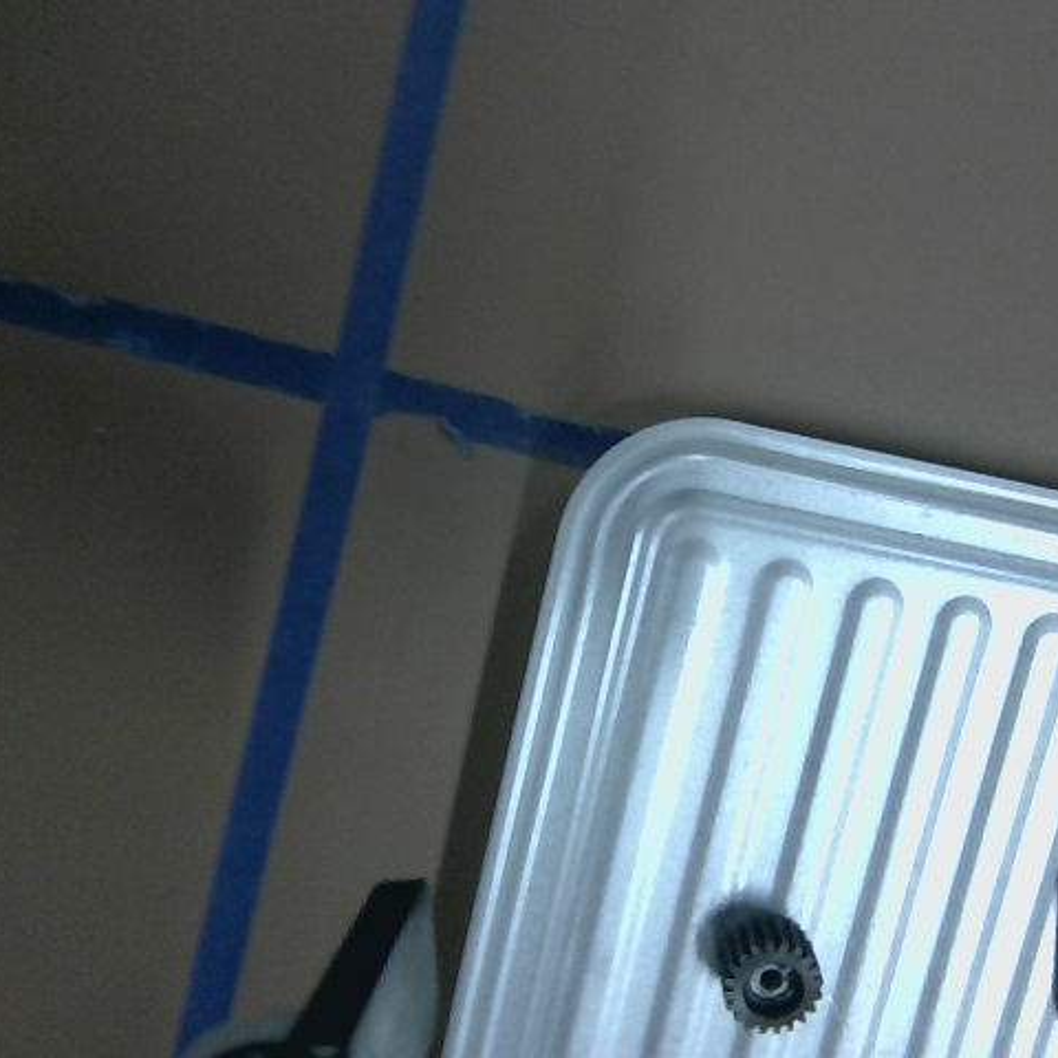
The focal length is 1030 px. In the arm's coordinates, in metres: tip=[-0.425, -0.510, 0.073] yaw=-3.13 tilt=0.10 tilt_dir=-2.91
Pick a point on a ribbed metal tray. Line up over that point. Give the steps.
Ribbed metal tray: at (849, 688)
Going straight down, the gripper lands at: (687, 770)
Gap right in the image ≈ 0.036 m
Gap up in the image ≈ 0.017 m
Image right, in the arm's axes = (cos(yaw), sin(yaw)) = (cos(-3.13), sin(-3.13)) = (-1.000, -0.012)
Image up, in the arm's axes = (-sin(yaw), cos(yaw)) = (0.012, -1.000)
Move = gap right * image right + gap up * image up = 0.036 * (-1.000, -0.012) + 0.017 * (0.012, -1.000) = (-0.036, -0.017) m
New position = tip + move = (-0.425, -0.510) + (-0.036, -0.017) = (-0.461, -0.527) m
Length of the move = sqrt((-0.036)^2 + (-0.017)^2) = 0.040 m
Lined up before the move (within 0.02 m)? 0.040 >= 0.02, so no
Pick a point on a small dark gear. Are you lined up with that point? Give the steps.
Small dark gear: at (772, 979)
Going straight down, the gripper lands at: (687, 770)
Gap right in the image ≈ 0.017 m
Gap up in the image ≈ -0.047 m
Image right, in the arm's axes = (cos(yaw), sin(yaw)) = (cos(-3.13), sin(-3.13)) = (-1.000, -0.012)
Image up, in the arm's axes = (-sin(yaw), cos(yaw)) = (0.012, -1.000)
Move = gap right * image right + gap up * image up = 0.017 * (-1.000, -0.012) + (-0.047) * (0.012, -1.000) = (-0.018, 0.047) m
New position = tip + move = (-0.425, -0.510) + (-0.018, 0.047) = (-0.443, -0.463) m
Length of the move = sqrt((-0.018)^2 + 0.047^2) = 0.050 m
Lined up (within 0.02 m)? 0.050 >= 0.02, so no
